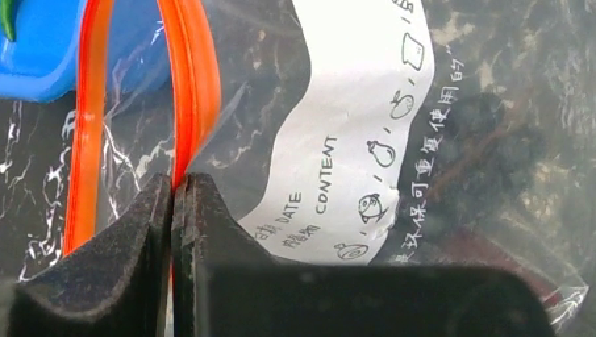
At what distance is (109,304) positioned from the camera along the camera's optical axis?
2.42 inches

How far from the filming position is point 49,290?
74mm

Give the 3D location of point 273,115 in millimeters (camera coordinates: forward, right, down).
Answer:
(152, -7, -14)

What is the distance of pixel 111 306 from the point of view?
62mm

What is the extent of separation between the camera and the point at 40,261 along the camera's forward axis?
0.507 metres

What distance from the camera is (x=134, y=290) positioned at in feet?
0.253

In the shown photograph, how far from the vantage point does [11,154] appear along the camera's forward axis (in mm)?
546

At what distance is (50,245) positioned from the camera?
50.2 cm

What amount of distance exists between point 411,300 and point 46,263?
528 millimetres

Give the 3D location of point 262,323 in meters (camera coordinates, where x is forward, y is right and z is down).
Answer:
(0.034, -0.002, 0.009)

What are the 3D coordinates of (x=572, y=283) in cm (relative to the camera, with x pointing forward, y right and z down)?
(31.9, 13.7, 5.7)

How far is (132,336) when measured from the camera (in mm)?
73

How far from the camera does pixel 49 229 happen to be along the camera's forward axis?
50.6 cm
